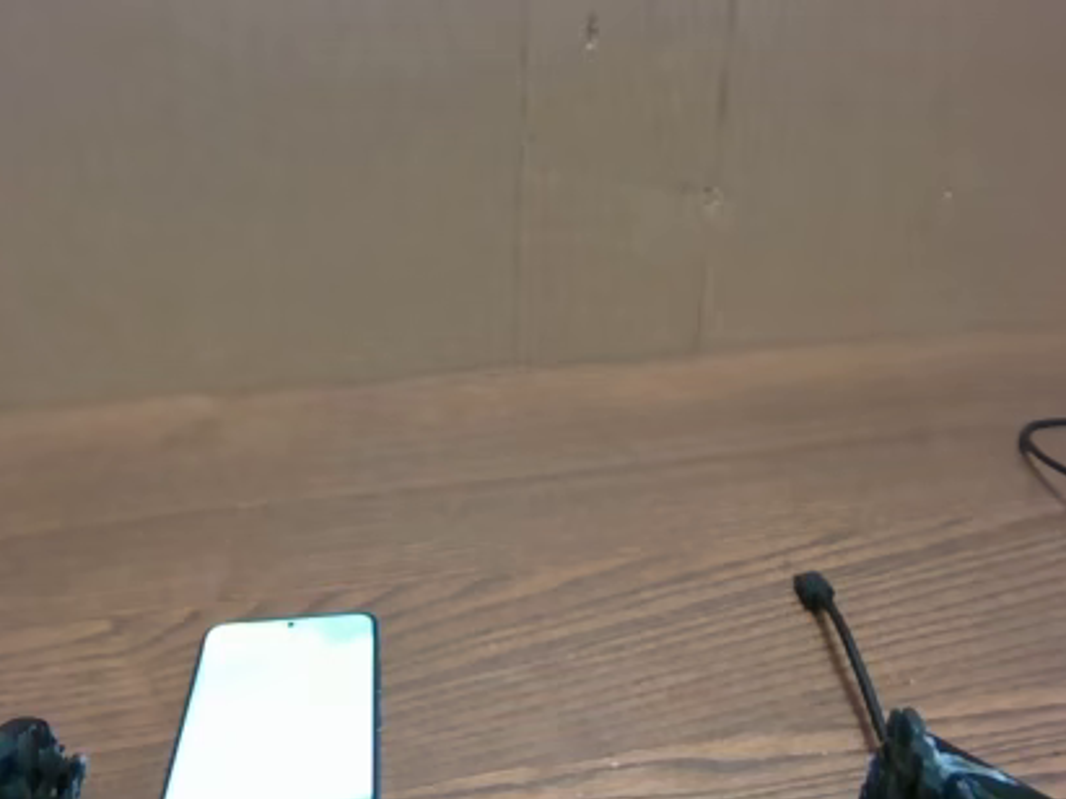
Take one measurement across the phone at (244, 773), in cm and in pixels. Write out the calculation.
Actual span ≈ 7.5 cm
Opposite edges: (169, 773), (379, 773)
Apparent span = 379 − 169 = 210 px
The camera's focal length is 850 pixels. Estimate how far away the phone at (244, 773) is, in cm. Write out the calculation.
Depth = focal length × actual span / apparent span = 850 × 7.5 / 210 = 30.4 cm
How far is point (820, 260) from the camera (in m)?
0.66
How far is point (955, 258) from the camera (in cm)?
67.6
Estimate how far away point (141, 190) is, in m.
0.54
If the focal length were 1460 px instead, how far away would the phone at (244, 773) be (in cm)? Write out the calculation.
Depth = focal length × actual span / apparent span = 1460 × 7.5 / 210 = 52.1 cm
